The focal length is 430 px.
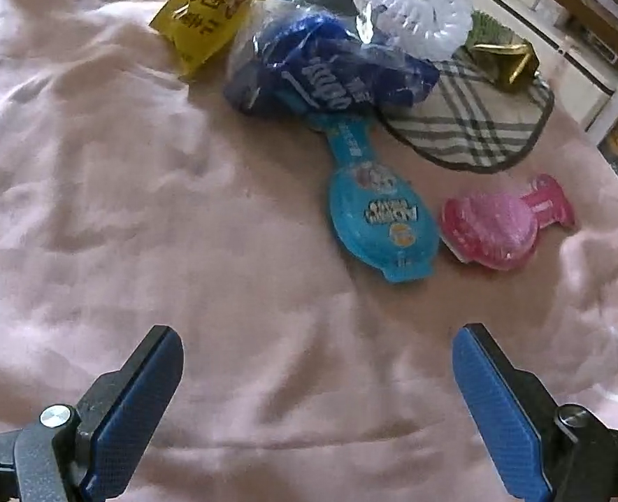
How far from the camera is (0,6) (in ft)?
0.682

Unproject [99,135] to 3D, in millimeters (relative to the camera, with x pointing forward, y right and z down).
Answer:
(174, -95, -51)

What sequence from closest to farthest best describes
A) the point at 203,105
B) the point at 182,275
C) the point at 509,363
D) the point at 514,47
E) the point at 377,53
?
1. the point at 509,363
2. the point at 182,275
3. the point at 377,53
4. the point at 203,105
5. the point at 514,47

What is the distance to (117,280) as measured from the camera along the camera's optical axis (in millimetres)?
144

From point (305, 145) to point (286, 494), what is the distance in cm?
14.7

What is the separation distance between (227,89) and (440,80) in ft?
0.489

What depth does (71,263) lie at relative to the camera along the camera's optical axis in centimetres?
14.3

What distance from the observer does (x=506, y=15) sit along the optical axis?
960 mm

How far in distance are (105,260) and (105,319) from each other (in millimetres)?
24

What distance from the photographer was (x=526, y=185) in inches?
8.81

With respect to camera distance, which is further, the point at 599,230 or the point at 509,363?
the point at 599,230

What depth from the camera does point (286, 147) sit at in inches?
7.65

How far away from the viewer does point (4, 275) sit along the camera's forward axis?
131 millimetres

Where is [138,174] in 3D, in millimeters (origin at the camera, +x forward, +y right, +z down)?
(169, -71, -31)

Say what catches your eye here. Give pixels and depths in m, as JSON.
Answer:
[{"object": "white pleated fan", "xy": [415, 2], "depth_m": 0.214}, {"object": "green-gold wrapper", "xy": [502, 58], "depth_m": 0.260}, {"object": "blue wrapper", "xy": [384, 226], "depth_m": 0.165}, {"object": "crumpled dark blue bag", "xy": [328, 68], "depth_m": 0.168}, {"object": "bed", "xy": [20, 149], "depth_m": 0.159}, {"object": "pink wrapper", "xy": [496, 229], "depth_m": 0.181}]

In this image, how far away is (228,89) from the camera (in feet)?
0.610

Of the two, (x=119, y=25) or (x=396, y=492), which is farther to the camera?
(x=119, y=25)

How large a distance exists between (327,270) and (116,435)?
0.105m
